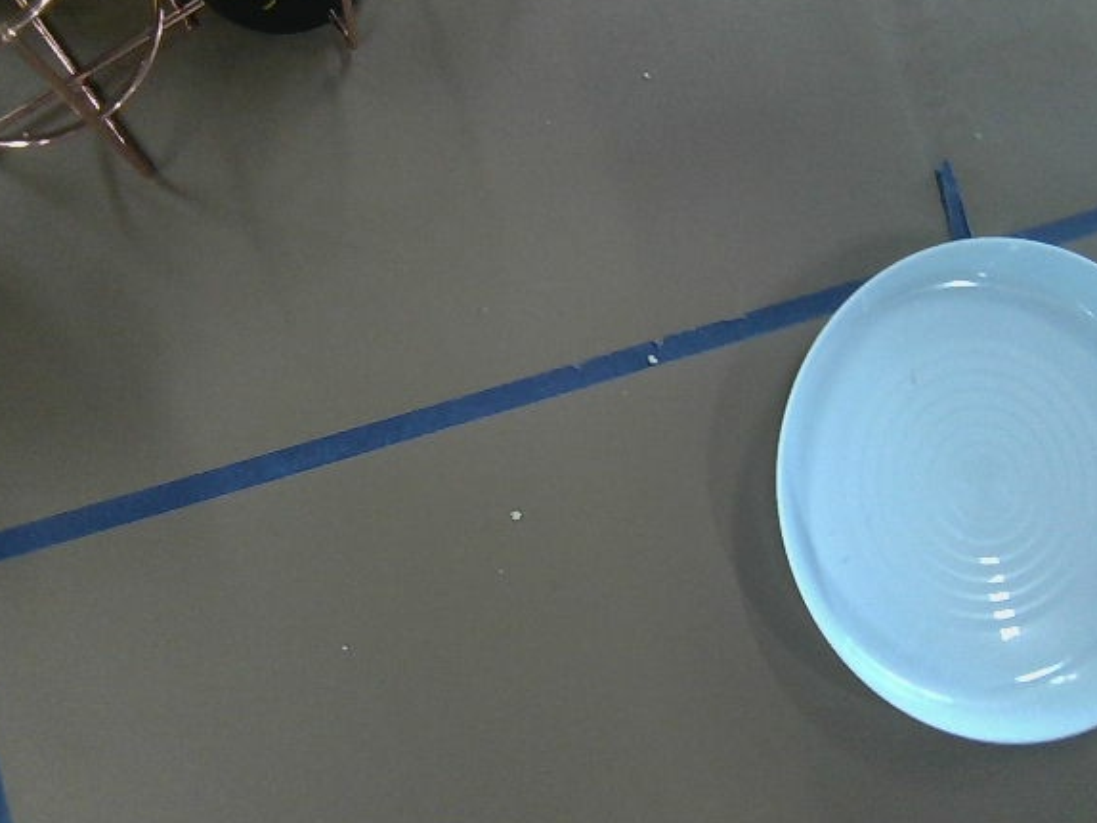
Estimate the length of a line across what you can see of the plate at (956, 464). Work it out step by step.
Actual size ≈ 18.4 cm
Edge pixels: (957, 241), (957, 734)
Size in pixels = 734 - 241 = 493 px
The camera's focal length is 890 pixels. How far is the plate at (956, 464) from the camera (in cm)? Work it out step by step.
Depth = focal length * actual size / size in pixels = 890 * 18.4 / 493 = 33.2 cm
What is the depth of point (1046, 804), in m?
0.34
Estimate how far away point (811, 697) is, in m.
0.34
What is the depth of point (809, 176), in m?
0.35
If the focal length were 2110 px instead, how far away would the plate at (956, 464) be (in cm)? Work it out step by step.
Depth = focal length * actual size / size in pixels = 2110 * 18.4 / 493 = 78.8 cm
